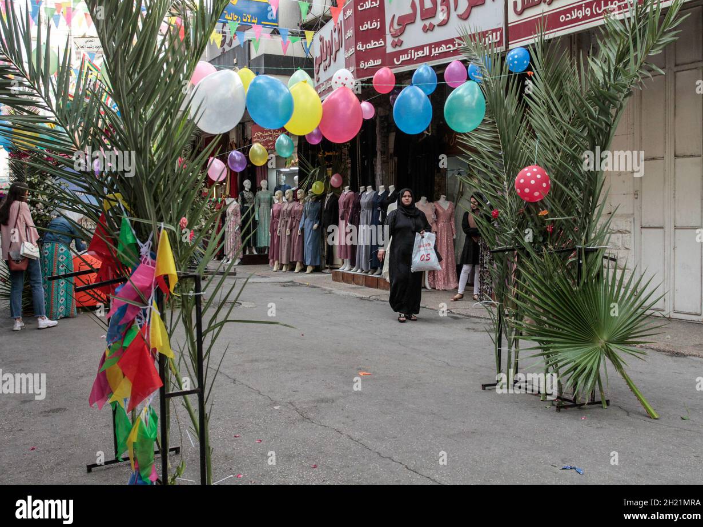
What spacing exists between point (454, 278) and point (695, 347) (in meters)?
5.83

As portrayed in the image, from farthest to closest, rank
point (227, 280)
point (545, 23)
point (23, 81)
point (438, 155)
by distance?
point (227, 280), point (438, 155), point (545, 23), point (23, 81)

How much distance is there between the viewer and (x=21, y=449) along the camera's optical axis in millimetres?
4659

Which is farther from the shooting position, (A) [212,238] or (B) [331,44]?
(B) [331,44]

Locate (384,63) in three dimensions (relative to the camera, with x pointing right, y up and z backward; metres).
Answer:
(0.57, 3.42, -11.83)

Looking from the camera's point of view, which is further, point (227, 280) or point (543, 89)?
point (227, 280)

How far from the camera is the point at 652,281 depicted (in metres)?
9.56

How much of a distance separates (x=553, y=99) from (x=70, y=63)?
375 cm

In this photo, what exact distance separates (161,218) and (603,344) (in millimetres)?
3306

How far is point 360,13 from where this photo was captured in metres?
12.2

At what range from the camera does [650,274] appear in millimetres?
9384

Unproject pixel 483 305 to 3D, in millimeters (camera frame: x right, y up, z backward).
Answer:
(1152, -367, -6025)

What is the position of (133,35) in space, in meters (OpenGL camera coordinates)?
(-0.94, 0.98, -2.99)

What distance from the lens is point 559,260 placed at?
541 centimetres

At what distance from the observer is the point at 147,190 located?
306 cm

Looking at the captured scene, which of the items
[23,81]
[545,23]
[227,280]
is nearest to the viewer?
[23,81]

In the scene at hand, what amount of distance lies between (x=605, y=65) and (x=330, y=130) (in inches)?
141

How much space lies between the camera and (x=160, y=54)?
3.12 meters

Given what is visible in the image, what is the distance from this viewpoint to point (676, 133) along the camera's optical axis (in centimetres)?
902

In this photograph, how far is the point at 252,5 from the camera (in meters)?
16.6

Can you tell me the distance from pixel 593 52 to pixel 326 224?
8.45 meters

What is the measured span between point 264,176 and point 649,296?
56.9 feet

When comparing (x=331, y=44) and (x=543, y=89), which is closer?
(x=543, y=89)
